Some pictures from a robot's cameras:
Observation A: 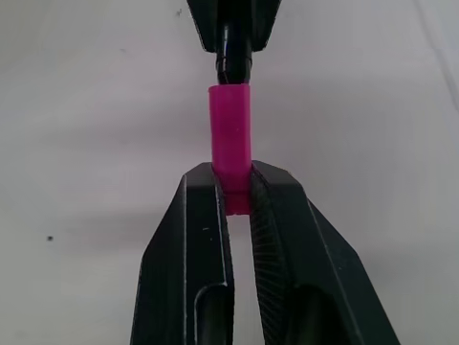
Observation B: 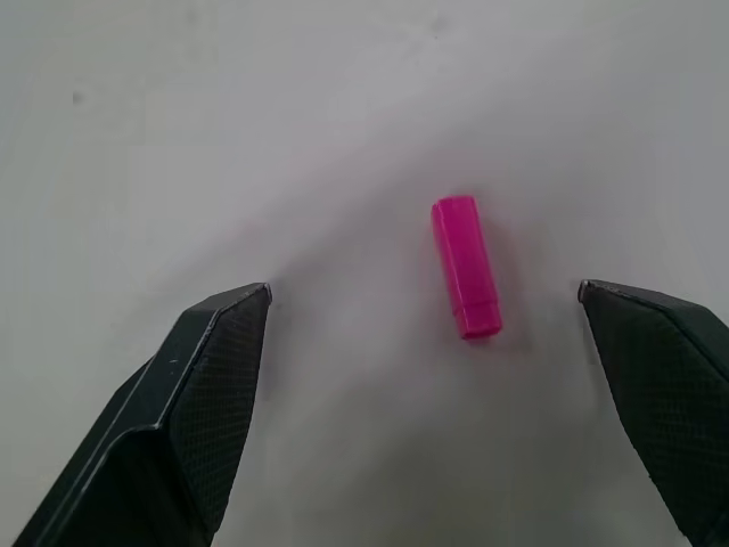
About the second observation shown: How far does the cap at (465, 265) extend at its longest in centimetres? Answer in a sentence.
Physically, the cap at (465, 265) is about 3.3 centimetres in length.
